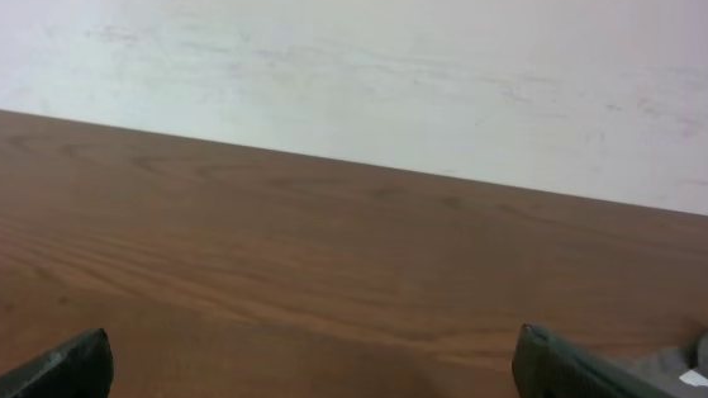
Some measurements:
(1) Left of the end effector or right of it, where's the grey shorts at pixel 670,365?
Solution: right
(2) How far must the end effector move forward until its tips are level with the grey shorts at pixel 670,365 in inches? A rough figure will do.
Solution: 7 in
(3) Up or down from the gripper's aim in the wrist cam: how far to the grey shorts at pixel 670,365 in inches? A rough figure will do.
Solution: 7 in down
